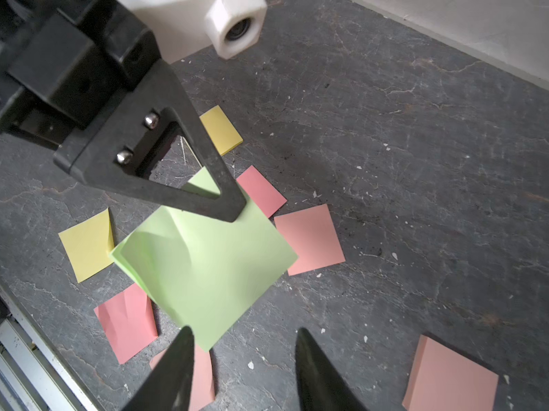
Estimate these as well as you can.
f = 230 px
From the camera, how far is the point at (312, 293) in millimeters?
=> 309 mm.
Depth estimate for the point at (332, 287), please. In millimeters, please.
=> 313 mm.
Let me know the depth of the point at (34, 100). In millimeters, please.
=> 76 mm.
